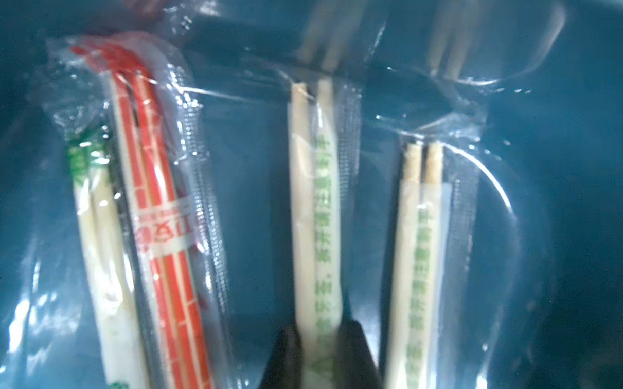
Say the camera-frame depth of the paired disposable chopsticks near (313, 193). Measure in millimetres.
88

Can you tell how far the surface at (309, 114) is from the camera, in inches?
3.4

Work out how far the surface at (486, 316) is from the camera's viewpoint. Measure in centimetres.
9.9

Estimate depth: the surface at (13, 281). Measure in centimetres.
9.3

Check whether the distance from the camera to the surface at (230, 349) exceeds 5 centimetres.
yes

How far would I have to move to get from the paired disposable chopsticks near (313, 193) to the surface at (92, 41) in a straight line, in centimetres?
6.1

